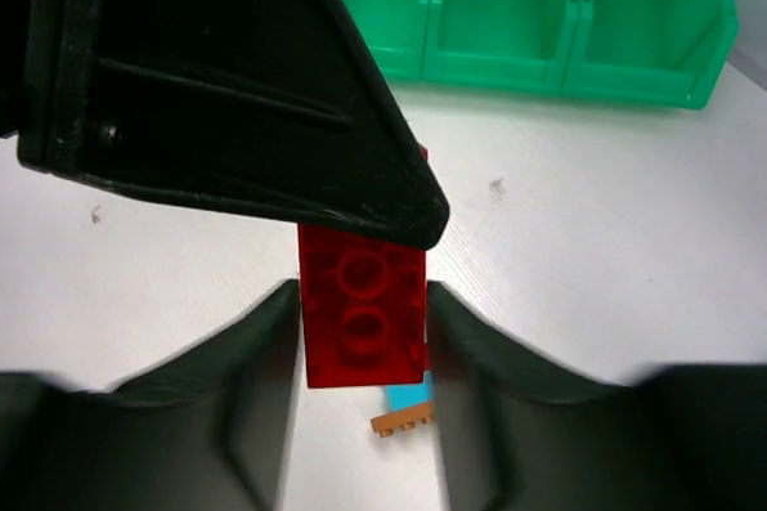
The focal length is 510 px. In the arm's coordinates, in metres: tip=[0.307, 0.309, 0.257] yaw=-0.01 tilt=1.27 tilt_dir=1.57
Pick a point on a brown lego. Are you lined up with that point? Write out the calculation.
Brown lego: pixel (404, 420)
Going straight down, the gripper lands at: (361, 290)
Offset right in the image ~ 0.015 m
Offset up in the image ~ -0.028 m
Image right, in the arm's axes = (cos(yaw), sin(yaw)) = (cos(-0.01), sin(-0.01)) = (1.000, -0.010)
Image up, in the arm's axes = (-sin(yaw), cos(yaw)) = (0.010, 1.000)
Move = offset right * image right + offset up * image up = 0.015 * (1.000, -0.010) + (-0.028) * (0.010, 1.000) = (0.015, -0.028) m
Target = tip + move = (0.307, 0.309) + (0.015, -0.028) = (0.322, 0.281) m
Distance to move = sqrt(0.015**2 + (-0.028)**2) = 0.032 m
Lined up (within 0.02 m)? 0.032 >= 0.02, so no
